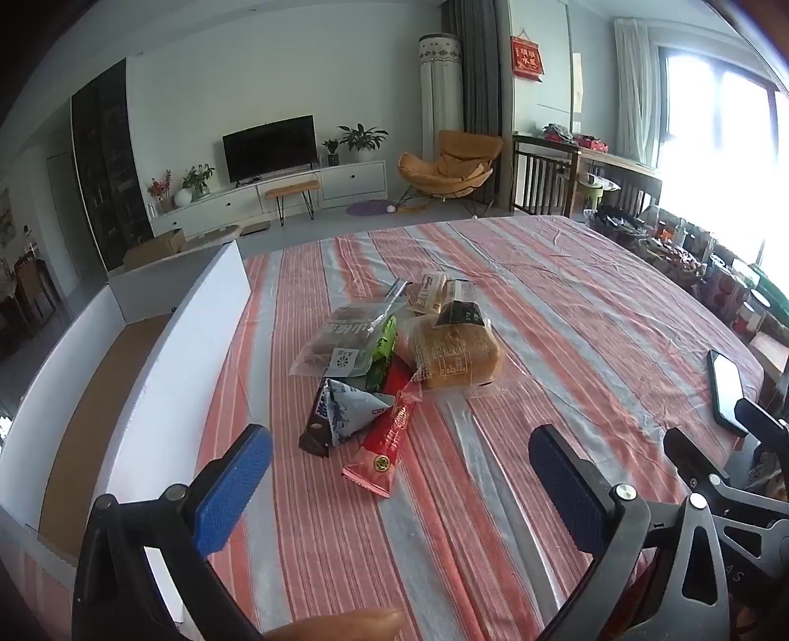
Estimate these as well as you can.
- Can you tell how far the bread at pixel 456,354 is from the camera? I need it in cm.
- 25.5 centimetres or so.
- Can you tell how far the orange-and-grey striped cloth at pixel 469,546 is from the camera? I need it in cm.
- 17.6 centimetres or so.
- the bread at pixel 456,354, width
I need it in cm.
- I'd put it at 7.9 centimetres.
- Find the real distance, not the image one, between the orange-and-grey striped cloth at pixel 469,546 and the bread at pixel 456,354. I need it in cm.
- I get 15.7 centimetres.
